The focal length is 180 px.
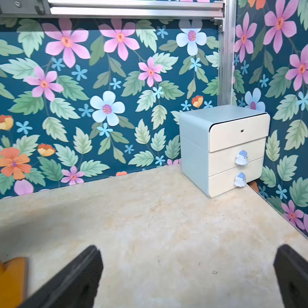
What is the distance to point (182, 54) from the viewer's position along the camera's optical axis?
0.50 m

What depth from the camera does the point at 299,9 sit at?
277mm

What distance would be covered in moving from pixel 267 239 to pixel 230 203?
3.97 inches

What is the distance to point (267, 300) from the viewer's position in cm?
21.2

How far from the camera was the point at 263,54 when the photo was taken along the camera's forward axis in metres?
0.38

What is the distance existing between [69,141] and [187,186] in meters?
0.34

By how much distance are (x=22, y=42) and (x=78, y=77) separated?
0.403 feet

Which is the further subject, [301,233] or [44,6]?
[44,6]

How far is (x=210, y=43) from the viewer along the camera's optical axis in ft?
1.63

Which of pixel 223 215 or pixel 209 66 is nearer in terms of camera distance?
pixel 223 215

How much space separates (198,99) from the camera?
1.776 feet

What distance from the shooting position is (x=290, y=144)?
339mm

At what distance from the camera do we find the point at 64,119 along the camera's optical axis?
0.53 metres

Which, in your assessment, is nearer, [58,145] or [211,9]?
[211,9]

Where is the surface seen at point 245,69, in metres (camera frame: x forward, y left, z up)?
(0.444, -0.242, 0.209)

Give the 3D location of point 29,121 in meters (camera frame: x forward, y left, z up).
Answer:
(0.520, 0.309, 0.078)

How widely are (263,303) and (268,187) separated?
0.27 m
